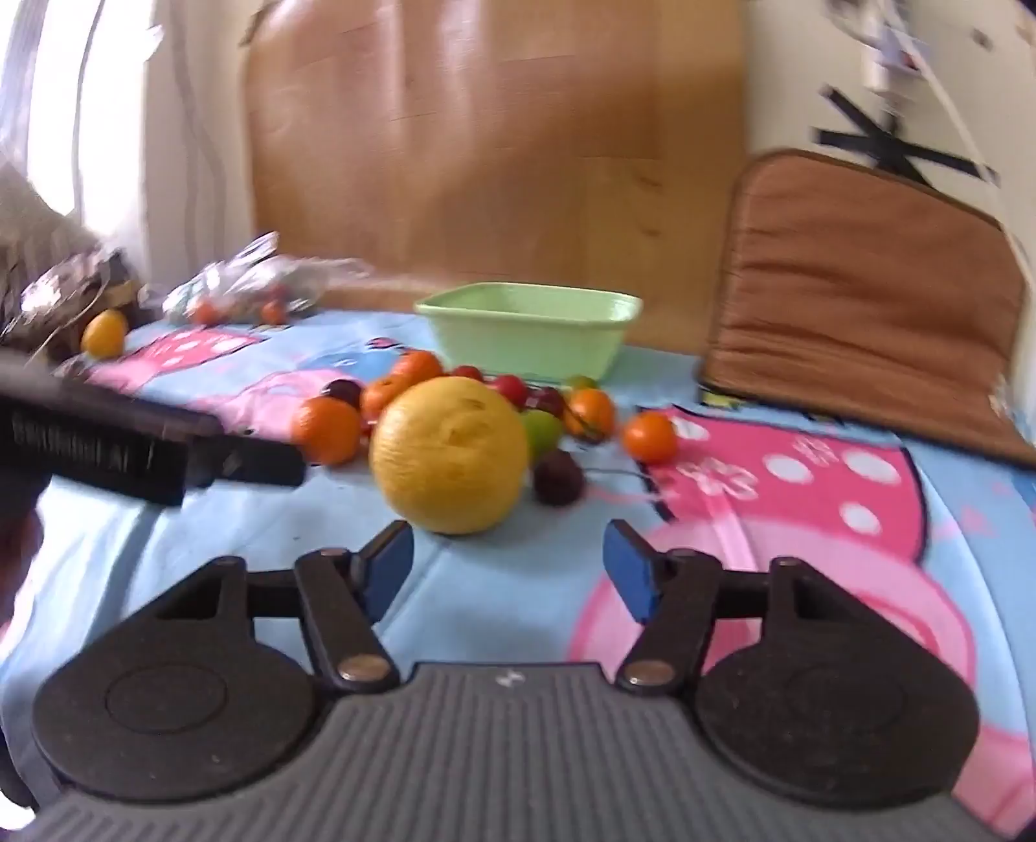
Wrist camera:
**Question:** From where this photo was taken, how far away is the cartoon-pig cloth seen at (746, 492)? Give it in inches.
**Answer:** 9 inches

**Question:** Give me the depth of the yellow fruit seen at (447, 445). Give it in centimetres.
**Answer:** 18 centimetres

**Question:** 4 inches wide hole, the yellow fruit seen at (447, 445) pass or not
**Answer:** yes

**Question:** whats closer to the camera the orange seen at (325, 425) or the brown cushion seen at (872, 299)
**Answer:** the orange

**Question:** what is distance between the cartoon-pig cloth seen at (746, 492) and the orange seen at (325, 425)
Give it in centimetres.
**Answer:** 22 centimetres

